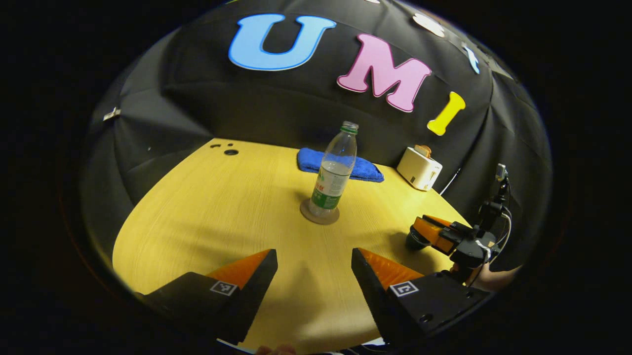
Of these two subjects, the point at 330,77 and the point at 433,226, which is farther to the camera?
the point at 330,77

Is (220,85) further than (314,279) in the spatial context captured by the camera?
Yes

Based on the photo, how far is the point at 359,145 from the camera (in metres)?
0.622

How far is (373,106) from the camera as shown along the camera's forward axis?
0.494 meters

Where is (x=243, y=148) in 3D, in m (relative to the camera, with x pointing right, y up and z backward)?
(-0.276, 0.137, -0.552)

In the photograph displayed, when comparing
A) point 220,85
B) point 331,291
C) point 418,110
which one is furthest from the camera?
point 418,110

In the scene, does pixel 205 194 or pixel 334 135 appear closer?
pixel 205 194

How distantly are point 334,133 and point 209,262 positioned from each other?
1.909 ft

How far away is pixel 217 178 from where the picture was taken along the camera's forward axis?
38.2cm

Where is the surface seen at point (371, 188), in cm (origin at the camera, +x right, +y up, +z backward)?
(20.2, -3.7, -54.5)

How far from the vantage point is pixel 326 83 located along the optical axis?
42.4cm

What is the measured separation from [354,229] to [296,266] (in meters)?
0.178

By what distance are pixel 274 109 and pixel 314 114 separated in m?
0.140

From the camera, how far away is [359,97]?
469 mm

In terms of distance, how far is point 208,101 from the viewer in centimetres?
39.9

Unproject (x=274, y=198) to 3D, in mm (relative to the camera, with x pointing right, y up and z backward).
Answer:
(-102, -55, -382)

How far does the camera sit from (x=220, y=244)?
23.0 centimetres

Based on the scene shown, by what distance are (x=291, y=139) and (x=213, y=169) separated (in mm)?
307

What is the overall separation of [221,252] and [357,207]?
1.202ft

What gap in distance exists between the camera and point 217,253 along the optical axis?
8.34 inches

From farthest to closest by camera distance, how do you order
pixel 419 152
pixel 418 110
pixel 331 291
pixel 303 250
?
pixel 419 152
pixel 418 110
pixel 303 250
pixel 331 291

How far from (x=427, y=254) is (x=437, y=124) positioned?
0.645 metres

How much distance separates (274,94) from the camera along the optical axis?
43.5 centimetres
